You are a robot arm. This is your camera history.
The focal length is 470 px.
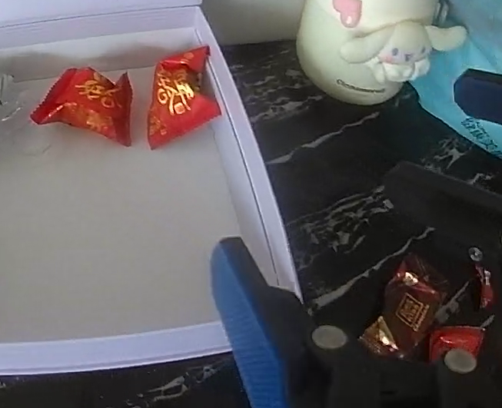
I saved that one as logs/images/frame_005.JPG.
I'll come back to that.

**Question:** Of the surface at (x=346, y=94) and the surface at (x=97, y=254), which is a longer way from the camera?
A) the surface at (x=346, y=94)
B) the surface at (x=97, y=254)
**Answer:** A)

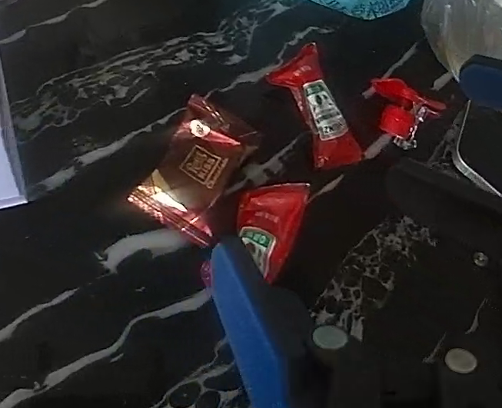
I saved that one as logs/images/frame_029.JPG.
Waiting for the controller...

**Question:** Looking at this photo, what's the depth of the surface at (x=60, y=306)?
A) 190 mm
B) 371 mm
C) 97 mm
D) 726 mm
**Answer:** A)

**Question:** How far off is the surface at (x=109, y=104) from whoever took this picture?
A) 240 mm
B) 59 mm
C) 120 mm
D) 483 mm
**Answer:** A)

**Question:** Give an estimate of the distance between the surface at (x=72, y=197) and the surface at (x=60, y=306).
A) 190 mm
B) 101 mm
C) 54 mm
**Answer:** C)

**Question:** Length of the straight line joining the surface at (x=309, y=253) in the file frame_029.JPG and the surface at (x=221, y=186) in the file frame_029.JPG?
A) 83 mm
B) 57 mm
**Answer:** B)

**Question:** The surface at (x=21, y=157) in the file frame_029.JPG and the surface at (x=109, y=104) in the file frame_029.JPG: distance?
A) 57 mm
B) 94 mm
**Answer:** A)

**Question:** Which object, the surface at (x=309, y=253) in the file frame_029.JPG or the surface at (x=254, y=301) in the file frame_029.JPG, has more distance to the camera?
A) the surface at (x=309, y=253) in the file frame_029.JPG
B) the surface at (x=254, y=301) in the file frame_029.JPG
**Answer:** A)

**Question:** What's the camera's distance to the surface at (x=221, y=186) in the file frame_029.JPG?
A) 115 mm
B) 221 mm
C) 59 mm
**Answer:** B)

